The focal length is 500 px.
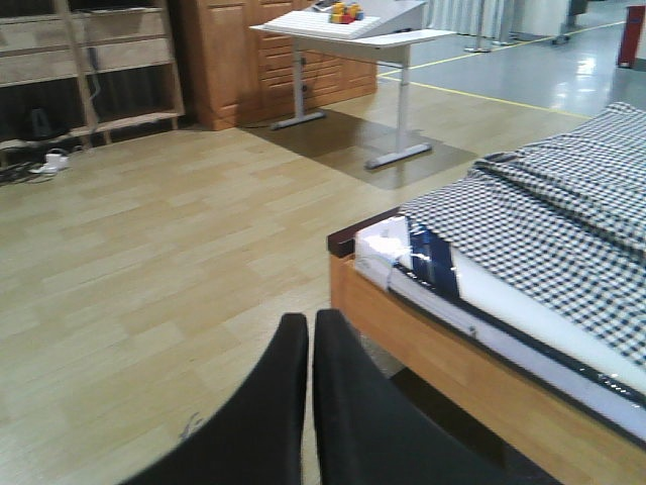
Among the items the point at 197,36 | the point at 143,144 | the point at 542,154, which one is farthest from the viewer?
the point at 197,36

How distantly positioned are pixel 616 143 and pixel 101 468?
1.656 meters

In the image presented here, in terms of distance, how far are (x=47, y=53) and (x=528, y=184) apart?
2.923 metres

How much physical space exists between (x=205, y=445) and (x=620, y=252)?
1091 mm

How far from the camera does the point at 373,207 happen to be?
2.425m

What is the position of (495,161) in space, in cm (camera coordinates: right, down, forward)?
(51.0, -17.1, 139.7)

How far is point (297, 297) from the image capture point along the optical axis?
1.618 meters

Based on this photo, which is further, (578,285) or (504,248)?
(504,248)

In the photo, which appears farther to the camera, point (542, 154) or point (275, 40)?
point (275, 40)

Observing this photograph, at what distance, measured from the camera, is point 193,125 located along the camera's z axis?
3.765m

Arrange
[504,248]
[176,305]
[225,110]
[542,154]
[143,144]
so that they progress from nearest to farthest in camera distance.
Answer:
[504,248], [542,154], [176,305], [143,144], [225,110]

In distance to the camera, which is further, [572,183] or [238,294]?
[238,294]

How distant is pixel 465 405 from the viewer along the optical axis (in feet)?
3.298

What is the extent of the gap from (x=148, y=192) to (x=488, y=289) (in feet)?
6.191

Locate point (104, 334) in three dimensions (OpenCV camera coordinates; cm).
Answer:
(-63.1, 34.1, 152.3)

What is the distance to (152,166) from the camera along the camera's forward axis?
2.713 m

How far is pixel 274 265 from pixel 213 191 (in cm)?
74.8

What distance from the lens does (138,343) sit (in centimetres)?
148.3

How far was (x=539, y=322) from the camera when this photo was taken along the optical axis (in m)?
0.838

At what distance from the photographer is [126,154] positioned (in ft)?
9.450

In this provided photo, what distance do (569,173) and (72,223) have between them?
1.909 meters

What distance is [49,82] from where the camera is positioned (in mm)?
3267

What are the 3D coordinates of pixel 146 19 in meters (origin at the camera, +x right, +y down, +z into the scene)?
(-1.087, -1.334, 3.296)
